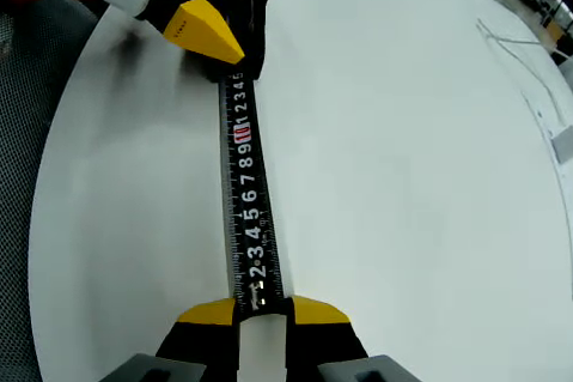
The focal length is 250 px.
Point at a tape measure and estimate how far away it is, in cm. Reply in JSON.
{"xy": [251, 241], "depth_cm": 11.7}
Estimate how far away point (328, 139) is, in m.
0.164
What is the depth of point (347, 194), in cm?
15.0
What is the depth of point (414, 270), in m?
0.132
